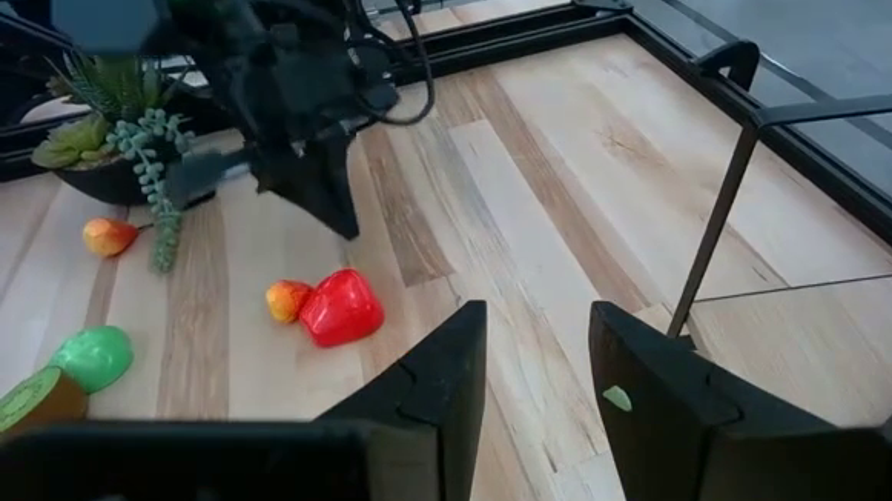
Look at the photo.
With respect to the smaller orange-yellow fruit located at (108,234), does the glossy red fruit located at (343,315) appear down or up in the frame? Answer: down
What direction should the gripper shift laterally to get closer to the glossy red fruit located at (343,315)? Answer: left
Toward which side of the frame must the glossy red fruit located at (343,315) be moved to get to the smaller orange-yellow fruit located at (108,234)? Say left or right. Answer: left
